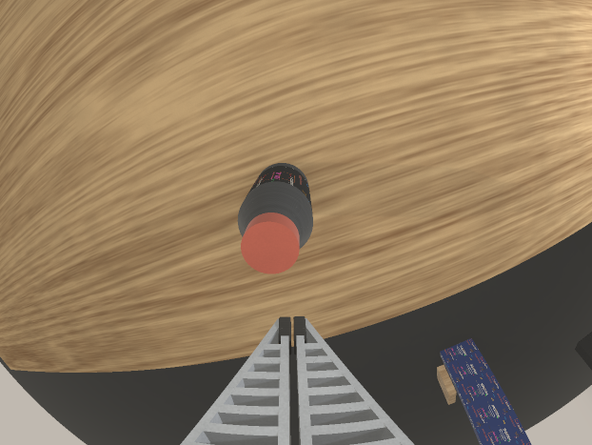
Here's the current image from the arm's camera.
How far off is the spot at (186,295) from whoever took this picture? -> About 11.6 inches.
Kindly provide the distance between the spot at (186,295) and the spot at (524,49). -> About 18.2 inches.
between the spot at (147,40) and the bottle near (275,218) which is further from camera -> The spot at (147,40).
